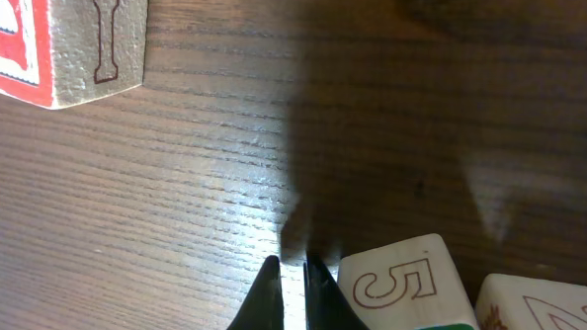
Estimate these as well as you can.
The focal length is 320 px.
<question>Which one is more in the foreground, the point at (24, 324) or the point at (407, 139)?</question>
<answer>The point at (407, 139).</answer>
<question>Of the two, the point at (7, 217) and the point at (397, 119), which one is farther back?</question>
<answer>The point at (7, 217).</answer>
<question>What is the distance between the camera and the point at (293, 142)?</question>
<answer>3.4 inches.</answer>
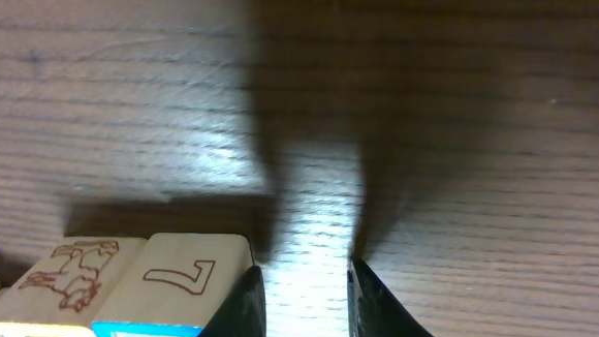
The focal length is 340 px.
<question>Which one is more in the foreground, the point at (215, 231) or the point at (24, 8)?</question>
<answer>The point at (24, 8).</answer>
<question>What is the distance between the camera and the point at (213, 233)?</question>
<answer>3.9 inches.</answer>
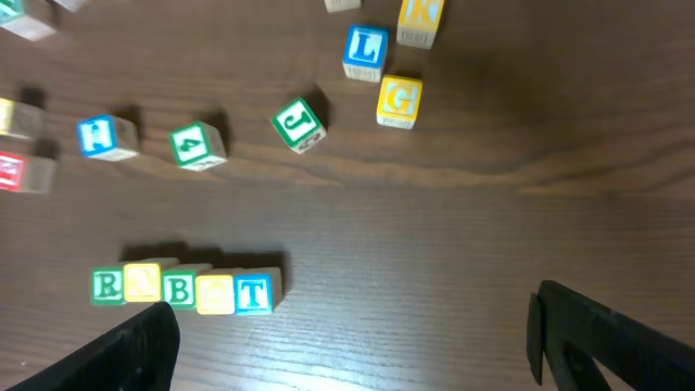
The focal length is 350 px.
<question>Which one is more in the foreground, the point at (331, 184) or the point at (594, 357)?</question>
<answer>The point at (594, 357).</answer>
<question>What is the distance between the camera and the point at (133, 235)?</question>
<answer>12.3 inches.</answer>
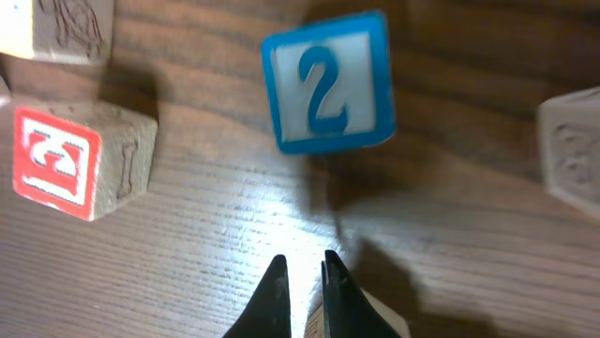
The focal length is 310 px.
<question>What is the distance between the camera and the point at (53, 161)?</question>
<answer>3.6 inches.</answer>
